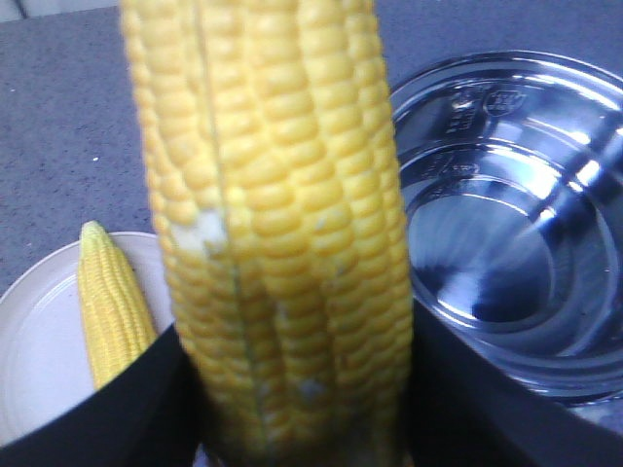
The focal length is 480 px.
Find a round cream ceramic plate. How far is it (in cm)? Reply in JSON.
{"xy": [46, 379], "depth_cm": 37.1}
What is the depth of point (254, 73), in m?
0.074
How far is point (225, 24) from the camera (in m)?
0.072
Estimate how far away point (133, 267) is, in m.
0.405
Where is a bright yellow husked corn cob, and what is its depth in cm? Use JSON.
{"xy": [260, 94], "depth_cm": 7.5}
